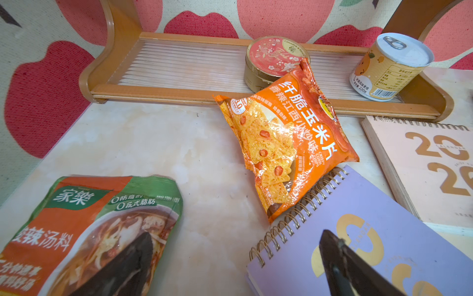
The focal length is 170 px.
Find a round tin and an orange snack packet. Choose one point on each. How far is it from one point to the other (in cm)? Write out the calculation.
Round tin: at (398, 57), depth ≈ 22.5 cm
Orange snack packet: at (283, 122), depth ≈ 15.9 cm
Offset across the image ≈ 19.9 cm
Depth offset = 22.5 − 15.9 = 6.6 cm
Distance = √(offset across the image² + depth offset²) = √(19.9² + 6.6²) = 21.0 cm
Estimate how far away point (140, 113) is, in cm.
23.0
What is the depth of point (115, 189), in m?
0.157
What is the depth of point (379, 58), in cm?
23.5
